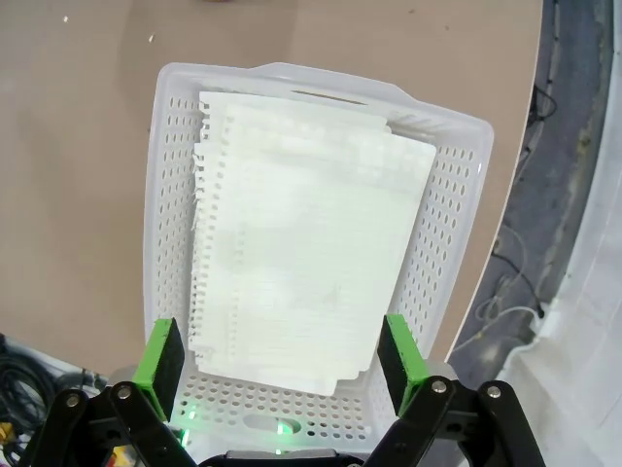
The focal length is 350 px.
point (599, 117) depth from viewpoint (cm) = 106.4
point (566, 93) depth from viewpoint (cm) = 104.5
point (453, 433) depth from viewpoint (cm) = 8.9
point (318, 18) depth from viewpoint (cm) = 24.1
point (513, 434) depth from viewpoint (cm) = 7.1
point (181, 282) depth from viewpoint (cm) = 29.6
